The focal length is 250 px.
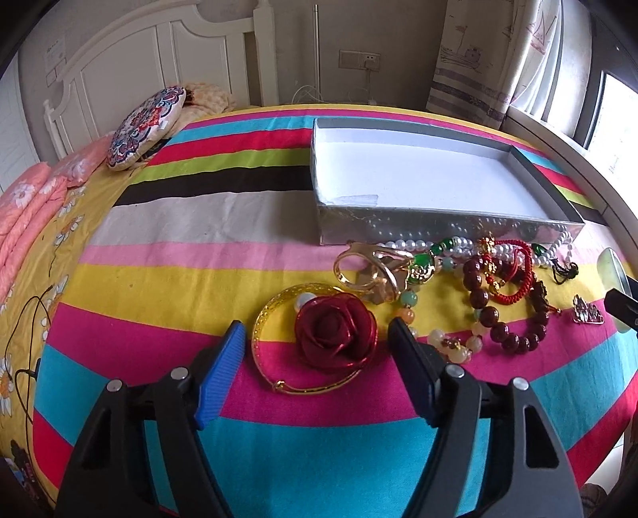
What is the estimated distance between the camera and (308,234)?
0.17m

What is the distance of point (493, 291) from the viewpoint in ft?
0.42

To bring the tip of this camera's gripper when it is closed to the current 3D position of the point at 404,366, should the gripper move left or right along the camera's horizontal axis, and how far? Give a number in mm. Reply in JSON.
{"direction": "right", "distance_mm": 36}

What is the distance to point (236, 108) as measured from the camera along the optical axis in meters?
0.86

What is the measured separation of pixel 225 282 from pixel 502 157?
0.38 metres

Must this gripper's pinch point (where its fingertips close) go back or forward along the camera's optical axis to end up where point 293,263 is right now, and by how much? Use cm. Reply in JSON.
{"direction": "forward", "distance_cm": 2.3}

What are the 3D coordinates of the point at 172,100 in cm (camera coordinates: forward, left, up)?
(56.2, 47.3, 52.5)

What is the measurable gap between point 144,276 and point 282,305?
0.11m

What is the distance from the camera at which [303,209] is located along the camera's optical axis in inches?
7.35

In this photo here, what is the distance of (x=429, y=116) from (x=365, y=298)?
0.43 meters

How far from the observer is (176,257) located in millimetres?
159

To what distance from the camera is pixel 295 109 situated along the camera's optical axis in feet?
1.21

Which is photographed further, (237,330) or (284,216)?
(284,216)

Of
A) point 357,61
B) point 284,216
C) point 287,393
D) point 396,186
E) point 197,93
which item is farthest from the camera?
point 357,61

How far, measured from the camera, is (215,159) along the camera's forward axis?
25.3cm

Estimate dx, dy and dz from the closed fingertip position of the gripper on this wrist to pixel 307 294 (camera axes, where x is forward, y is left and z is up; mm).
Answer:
(0, 5, 17)

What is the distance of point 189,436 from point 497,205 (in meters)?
0.28

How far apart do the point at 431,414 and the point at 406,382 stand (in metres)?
0.03

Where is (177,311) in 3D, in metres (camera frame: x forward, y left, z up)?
(0.132, 0.087, -0.030)

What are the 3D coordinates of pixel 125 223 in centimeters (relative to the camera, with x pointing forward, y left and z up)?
(18.9, 19.3, 3.9)

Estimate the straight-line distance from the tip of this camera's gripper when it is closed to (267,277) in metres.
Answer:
0.04

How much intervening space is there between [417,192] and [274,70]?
0.95 m

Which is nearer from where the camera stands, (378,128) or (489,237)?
(489,237)

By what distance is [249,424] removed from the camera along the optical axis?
0.310ft

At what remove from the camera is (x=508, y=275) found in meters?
0.13

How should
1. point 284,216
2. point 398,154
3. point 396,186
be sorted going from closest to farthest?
point 284,216
point 396,186
point 398,154

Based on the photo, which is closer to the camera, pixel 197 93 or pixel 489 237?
pixel 489 237
